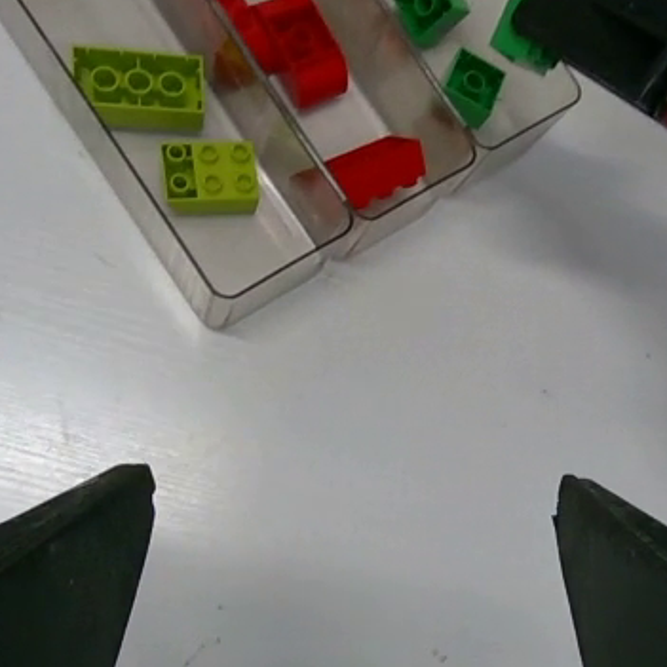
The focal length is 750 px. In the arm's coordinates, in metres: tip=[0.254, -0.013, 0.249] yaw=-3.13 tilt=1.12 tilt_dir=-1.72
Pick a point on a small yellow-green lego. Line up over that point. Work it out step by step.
Small yellow-green lego: at (209, 173)
Going straight down, the gripper lands at: (219, 533)
Error right in the picture ≈ -0.018 m
Error up in the picture ≈ 0.176 m
Picture right, in the arm's axes = (cos(yaw), sin(yaw)) = (cos(-3.13), sin(-3.13)) = (-1.000, -0.012)
Picture up, in the arm's axes = (-sin(yaw), cos(yaw)) = (0.012, -1.000)
Move = error right × picture right + error up × picture up = -0.018 × (-1.000, -0.012) + 0.176 × (0.012, -1.000) = (0.020, -0.176) m
Target = tip + move = (0.254, -0.013) + (0.020, -0.176) = (0.274, -0.189) m
Length of the move = √(0.020² + (-0.176)²) = 0.177 m
Already lined up (within 0.02 m)? 0.177 ≥ 0.02, so no
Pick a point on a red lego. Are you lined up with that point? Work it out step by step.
Red lego: at (314, 63)
Going straight down, the gripper lands at: (219, 533)
Error right in the picture ≈ 0.034 m
Error up in the picture ≈ 0.252 m
Picture right, in the arm's axes = (cos(yaw), sin(yaw)) = (cos(-3.13), sin(-3.13)) = (-1.000, -0.012)
Picture up, in the arm's axes = (-sin(yaw), cos(yaw)) = (0.012, -1.000)
Move = error right × picture right + error up × picture up = 0.034 × (-1.000, -0.012) + 0.252 × (0.012, -1.000) = (-0.031, -0.252) m
Target = tip + move = (0.254, -0.013) + (-0.031, -0.252) = (0.223, -0.265) m
Length of the move = √((-0.031)² + (-0.252)²) = 0.254 m
Lined up (within 0.02 m)? 0.254 ≥ 0.02, so no
